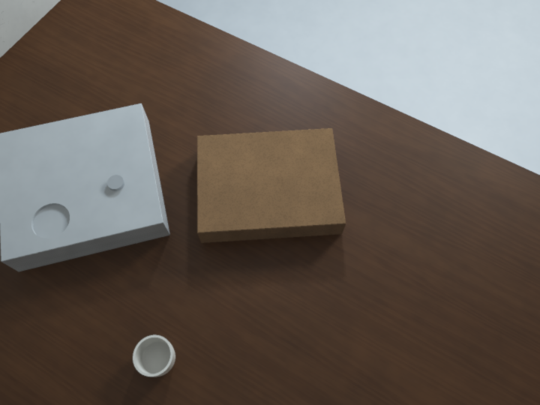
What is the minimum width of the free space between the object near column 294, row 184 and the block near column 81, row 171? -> 4cm
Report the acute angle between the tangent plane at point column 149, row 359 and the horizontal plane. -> 0 degrees
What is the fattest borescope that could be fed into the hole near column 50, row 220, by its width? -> 5cm
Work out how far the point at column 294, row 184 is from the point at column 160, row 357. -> 28cm
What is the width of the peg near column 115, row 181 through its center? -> 2cm
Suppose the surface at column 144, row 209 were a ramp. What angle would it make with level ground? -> 0 degrees
